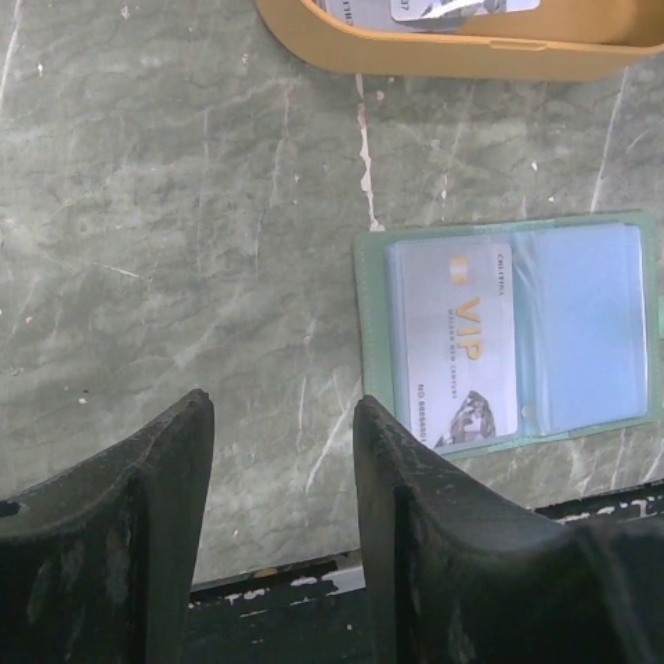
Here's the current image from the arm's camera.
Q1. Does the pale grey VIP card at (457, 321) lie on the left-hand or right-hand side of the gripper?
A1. right

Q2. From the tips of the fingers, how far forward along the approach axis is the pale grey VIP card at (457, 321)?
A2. 86 millimeters

